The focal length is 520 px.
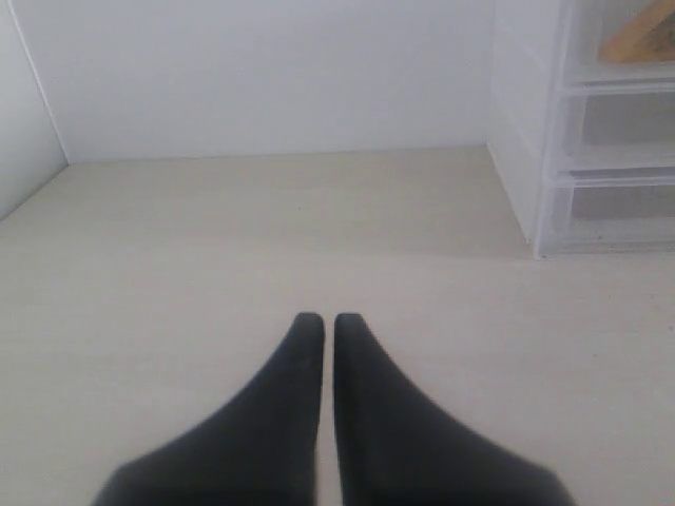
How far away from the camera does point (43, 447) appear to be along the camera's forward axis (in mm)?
333

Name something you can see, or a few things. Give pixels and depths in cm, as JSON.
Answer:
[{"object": "sponge", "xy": [641, 37], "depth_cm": 37.3}]

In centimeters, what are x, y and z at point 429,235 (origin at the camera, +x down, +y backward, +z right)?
(0.6, -49.5, 9.0)

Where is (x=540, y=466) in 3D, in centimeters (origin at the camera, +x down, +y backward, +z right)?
(13.0, -28.9, 11.3)

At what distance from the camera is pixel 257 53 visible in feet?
2.060

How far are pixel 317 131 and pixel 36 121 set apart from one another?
365 millimetres

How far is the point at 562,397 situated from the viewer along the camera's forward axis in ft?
1.066

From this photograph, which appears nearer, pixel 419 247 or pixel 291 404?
pixel 291 404

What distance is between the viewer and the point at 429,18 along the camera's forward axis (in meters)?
0.587

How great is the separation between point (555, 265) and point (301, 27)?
38.6cm

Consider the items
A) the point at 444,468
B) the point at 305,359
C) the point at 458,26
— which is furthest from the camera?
the point at 458,26

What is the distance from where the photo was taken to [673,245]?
1.426 feet

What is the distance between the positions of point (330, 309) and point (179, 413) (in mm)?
136

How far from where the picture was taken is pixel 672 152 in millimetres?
401

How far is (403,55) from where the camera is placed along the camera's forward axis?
61.2cm

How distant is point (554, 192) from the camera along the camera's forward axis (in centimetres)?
42.2

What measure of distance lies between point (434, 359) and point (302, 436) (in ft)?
1.022

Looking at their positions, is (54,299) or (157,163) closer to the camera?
(54,299)
